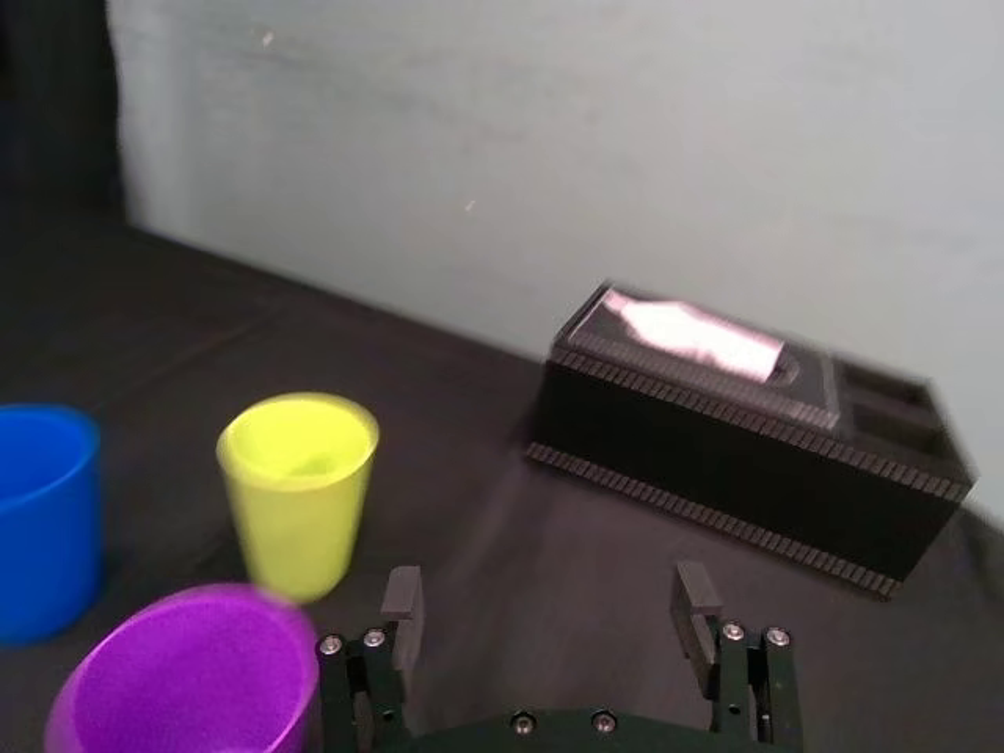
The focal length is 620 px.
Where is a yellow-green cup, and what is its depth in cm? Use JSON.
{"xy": [297, 485], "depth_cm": 24.6}
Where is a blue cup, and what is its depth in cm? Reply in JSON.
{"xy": [38, 520], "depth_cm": 22.5}
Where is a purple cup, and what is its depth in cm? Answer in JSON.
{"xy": [179, 673], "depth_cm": 20.1}
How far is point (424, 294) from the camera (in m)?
0.883
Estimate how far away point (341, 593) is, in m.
0.307
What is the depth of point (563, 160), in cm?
73.6
